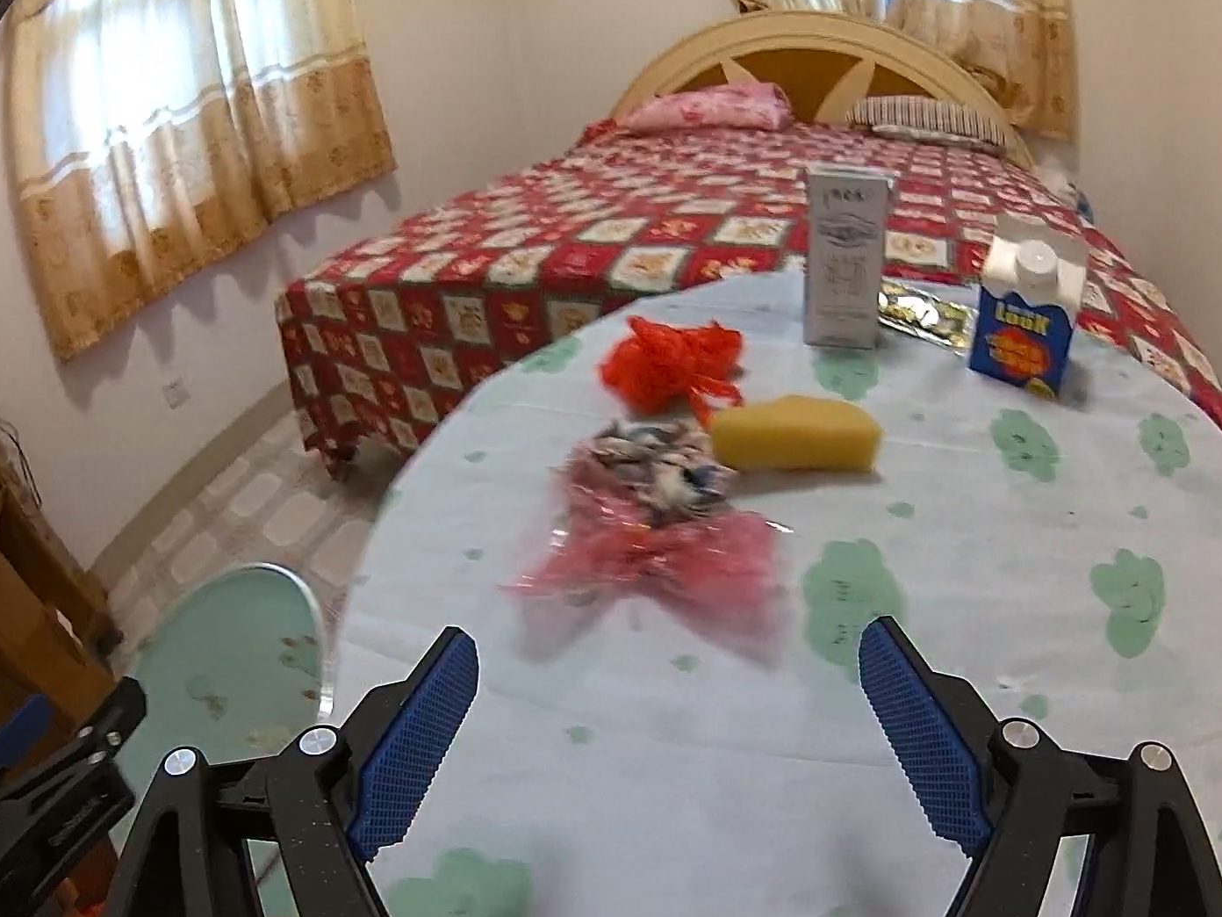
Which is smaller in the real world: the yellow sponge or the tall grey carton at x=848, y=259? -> yellow sponge
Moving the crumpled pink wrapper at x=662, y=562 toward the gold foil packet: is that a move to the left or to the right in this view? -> right
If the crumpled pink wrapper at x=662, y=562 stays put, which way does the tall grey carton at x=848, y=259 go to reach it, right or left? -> left
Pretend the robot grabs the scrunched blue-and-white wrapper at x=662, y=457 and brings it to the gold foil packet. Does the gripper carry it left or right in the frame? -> right
